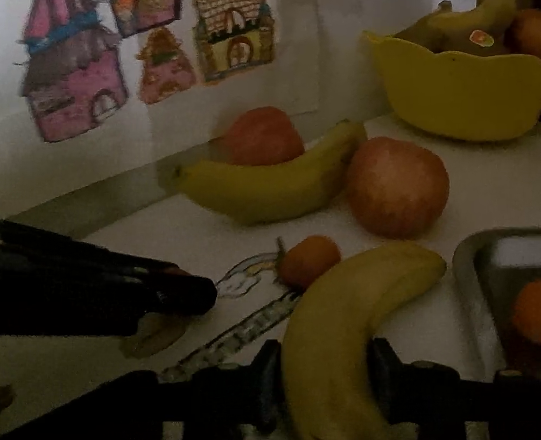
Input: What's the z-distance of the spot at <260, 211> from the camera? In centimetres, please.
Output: The distance between the lens and the spot at <260, 211> is 26.2 cm.
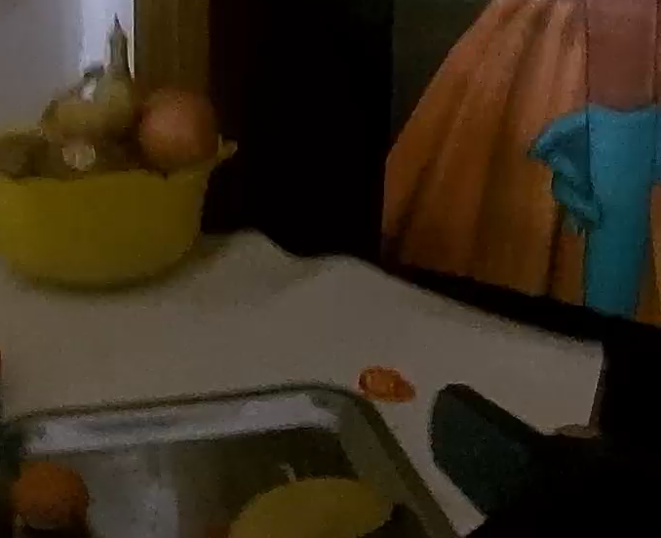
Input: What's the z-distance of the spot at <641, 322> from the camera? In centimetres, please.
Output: The distance between the lens and the spot at <641, 322> is 74.6 cm.
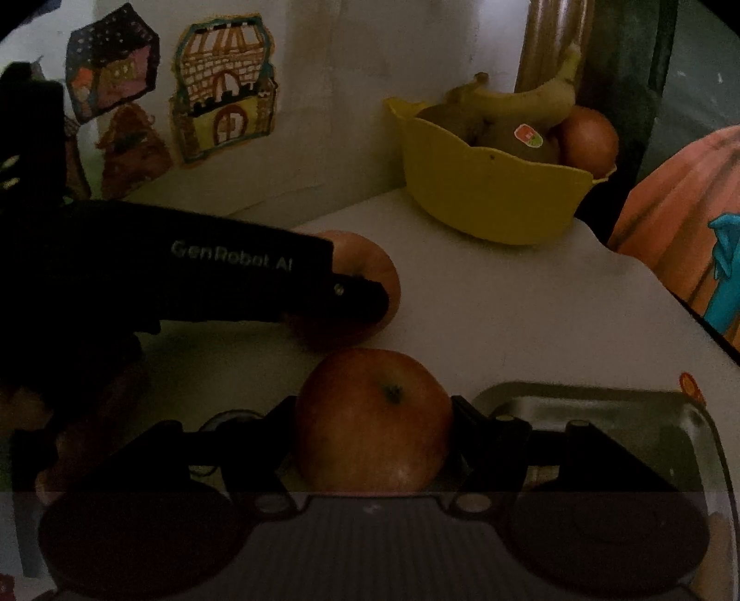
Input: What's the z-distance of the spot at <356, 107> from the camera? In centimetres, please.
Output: The distance between the lens and the spot at <356, 107> is 26.9 cm.
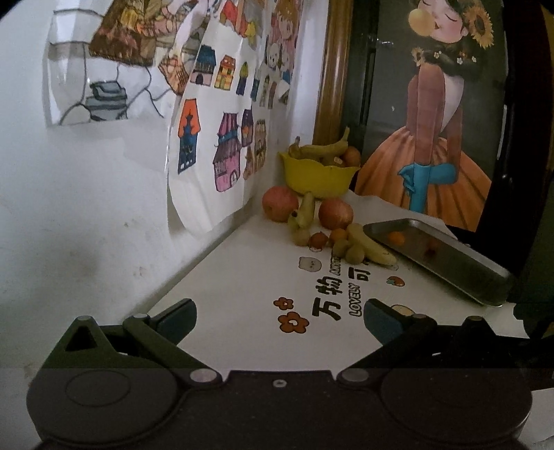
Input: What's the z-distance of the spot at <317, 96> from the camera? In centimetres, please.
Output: The distance between the lens and the spot at <317, 96> is 69.7 cm.
